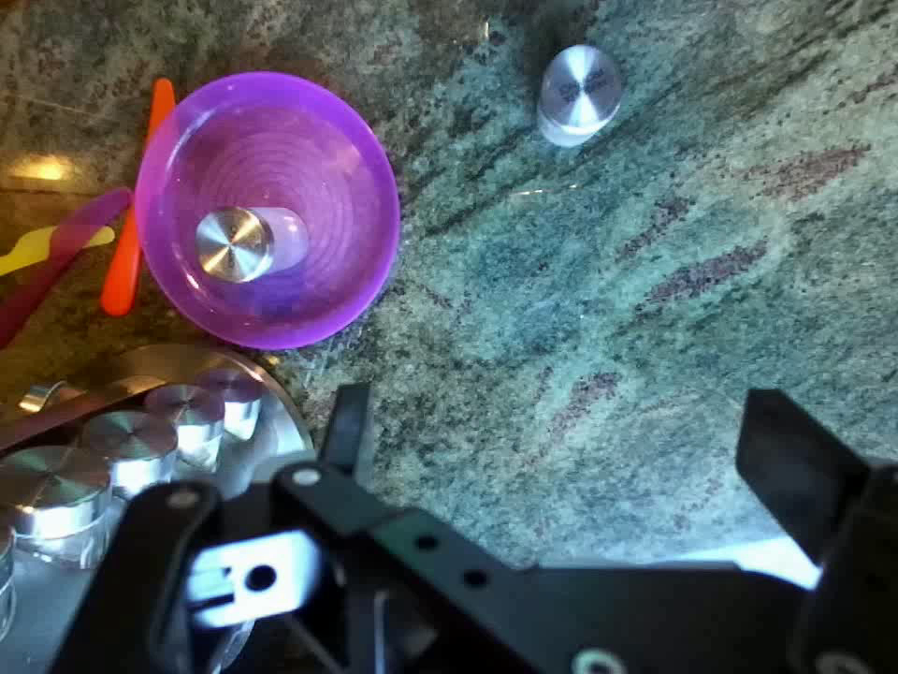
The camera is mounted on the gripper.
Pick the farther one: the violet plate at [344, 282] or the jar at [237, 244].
The violet plate
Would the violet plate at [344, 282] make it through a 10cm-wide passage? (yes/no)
No
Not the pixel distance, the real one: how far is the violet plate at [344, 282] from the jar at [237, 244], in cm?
10.1cm
